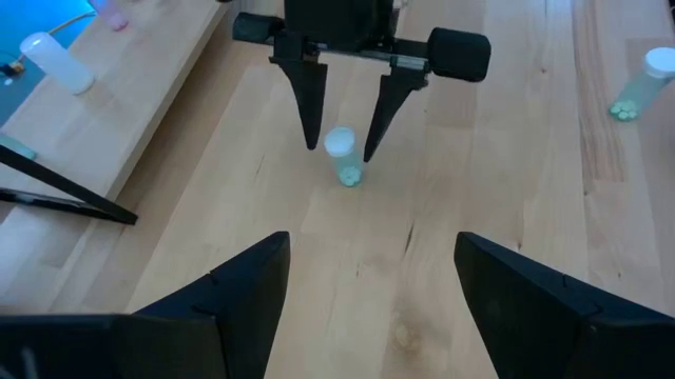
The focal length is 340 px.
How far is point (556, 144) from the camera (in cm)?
31.5
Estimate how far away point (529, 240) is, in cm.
27.8
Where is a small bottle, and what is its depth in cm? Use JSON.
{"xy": [341, 138], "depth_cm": 28.4}
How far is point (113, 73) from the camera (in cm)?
40.9
